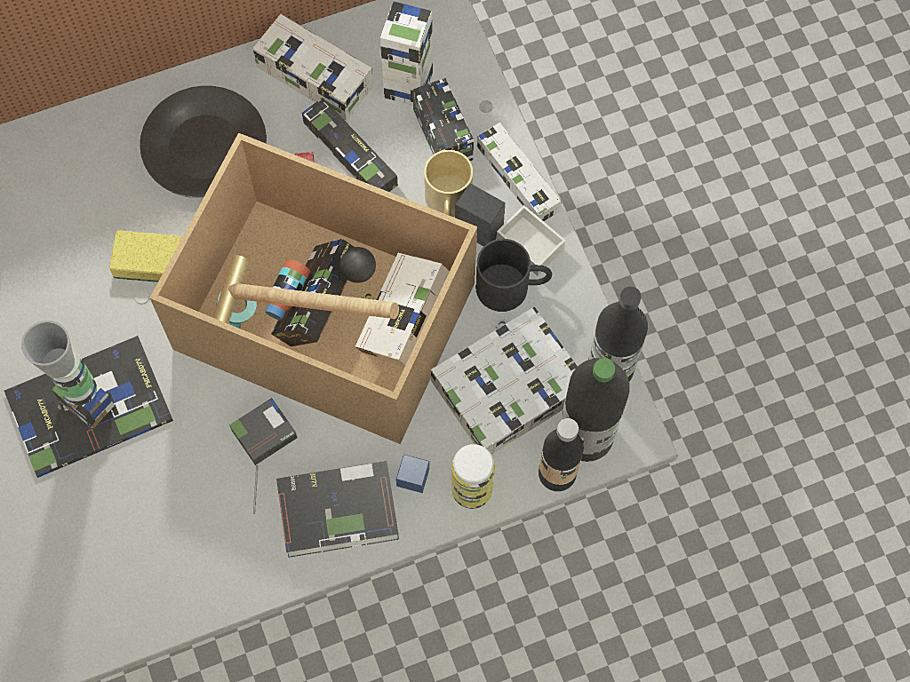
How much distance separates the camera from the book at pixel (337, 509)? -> 8.1 feet.
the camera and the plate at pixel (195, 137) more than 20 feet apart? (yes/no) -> No.
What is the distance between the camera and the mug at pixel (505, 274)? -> 8.7 feet.
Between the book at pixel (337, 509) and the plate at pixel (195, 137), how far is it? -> 2.3 feet.
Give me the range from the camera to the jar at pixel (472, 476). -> 7.8 feet.
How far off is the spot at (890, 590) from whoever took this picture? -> 10.9 feet.
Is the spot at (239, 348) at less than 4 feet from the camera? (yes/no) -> No.
